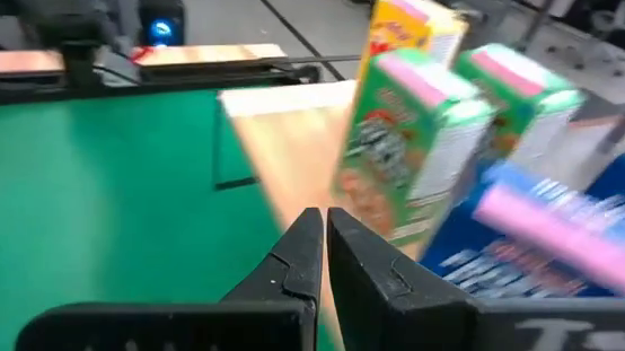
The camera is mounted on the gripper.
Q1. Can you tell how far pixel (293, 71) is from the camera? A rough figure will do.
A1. 29 inches

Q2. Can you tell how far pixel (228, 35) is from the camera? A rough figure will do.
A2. 107 inches

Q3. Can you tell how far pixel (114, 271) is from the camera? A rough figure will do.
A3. 15 inches

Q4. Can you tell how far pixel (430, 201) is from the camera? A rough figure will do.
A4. 10 inches

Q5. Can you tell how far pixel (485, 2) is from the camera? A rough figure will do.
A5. 106 inches

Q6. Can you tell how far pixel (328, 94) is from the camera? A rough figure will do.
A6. 17 inches

